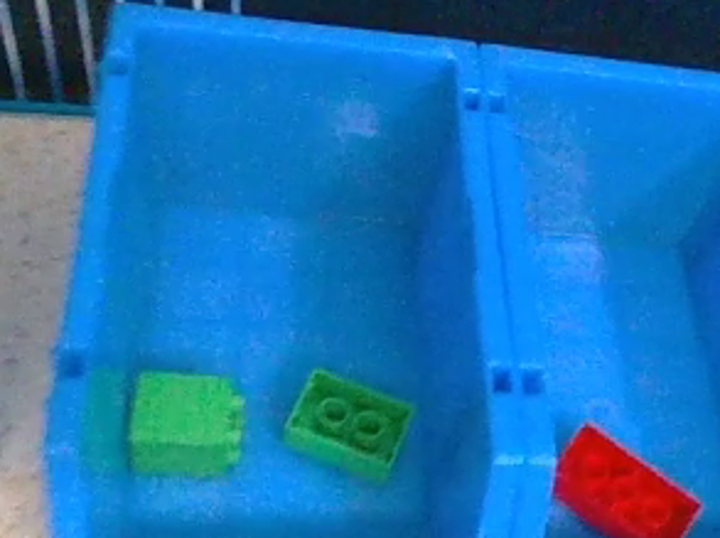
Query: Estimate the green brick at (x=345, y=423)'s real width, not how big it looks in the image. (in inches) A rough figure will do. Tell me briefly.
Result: Maybe 2 in.
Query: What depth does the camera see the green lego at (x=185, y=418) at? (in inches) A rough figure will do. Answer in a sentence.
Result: It's 15 in away.
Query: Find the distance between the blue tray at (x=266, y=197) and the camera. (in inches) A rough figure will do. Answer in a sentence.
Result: The depth is 18 in.
